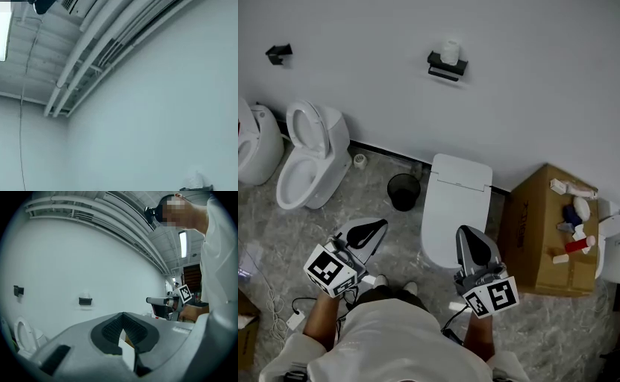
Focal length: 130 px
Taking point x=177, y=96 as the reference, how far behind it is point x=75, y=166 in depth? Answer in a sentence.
From the viewpoint, point x=75, y=166 is farther than point x=177, y=96 by approximately 0.93 m.
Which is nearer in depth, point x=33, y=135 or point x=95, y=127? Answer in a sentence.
In this photo, of point x=33, y=135 and point x=95, y=127, the one closer to the camera is point x=95, y=127.
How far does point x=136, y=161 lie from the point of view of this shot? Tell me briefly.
The distance from the camera to point x=136, y=161 is 1.00 m.
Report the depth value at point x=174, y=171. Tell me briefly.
The range from the camera to point x=174, y=171 is 0.72 m.
